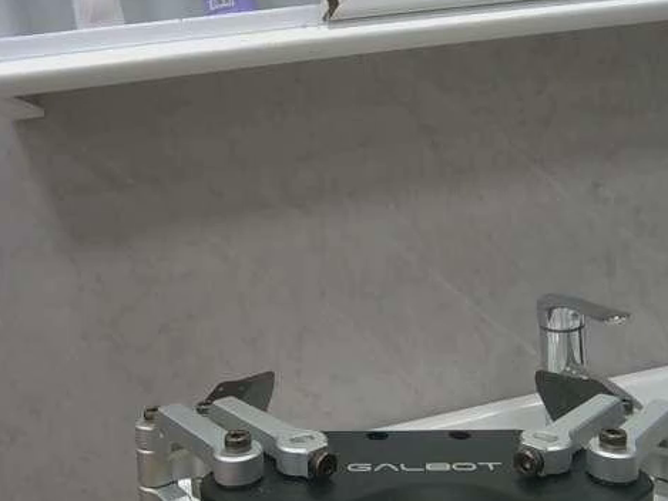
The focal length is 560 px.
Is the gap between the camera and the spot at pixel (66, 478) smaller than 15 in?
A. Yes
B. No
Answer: B. No
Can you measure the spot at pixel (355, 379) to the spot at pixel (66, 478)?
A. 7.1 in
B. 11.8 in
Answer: B. 11.8 in
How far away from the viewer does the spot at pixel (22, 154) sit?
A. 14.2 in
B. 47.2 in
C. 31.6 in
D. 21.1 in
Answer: D. 21.1 in
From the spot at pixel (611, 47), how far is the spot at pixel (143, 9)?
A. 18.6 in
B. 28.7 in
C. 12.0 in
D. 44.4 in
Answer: A. 18.6 in
